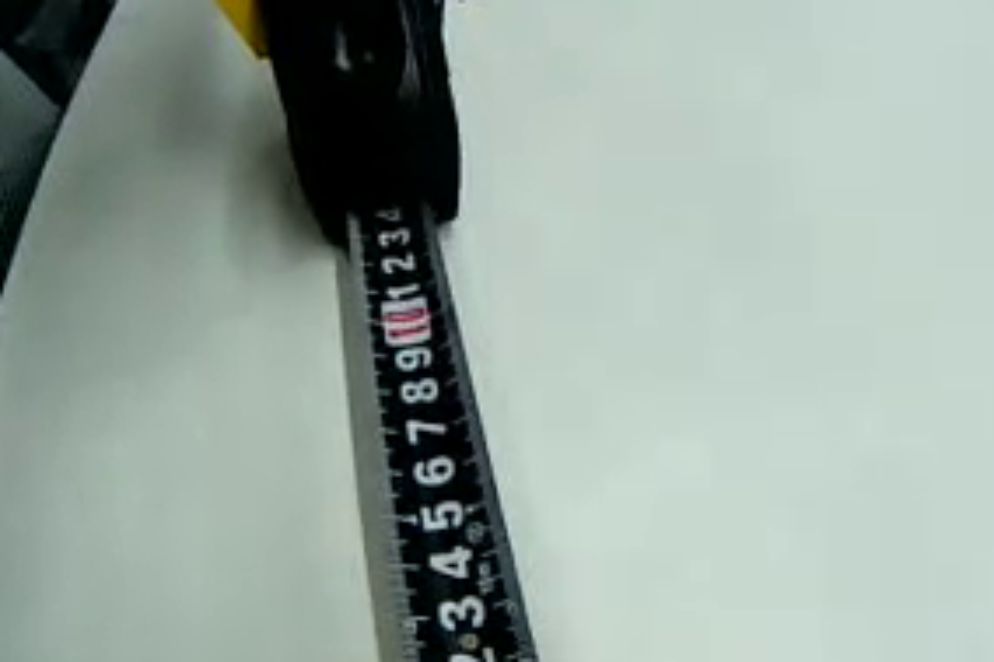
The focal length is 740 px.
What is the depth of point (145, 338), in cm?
18.7
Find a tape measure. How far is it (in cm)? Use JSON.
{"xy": [460, 628], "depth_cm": 12.1}
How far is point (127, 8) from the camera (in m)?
0.338
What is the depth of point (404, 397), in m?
0.154
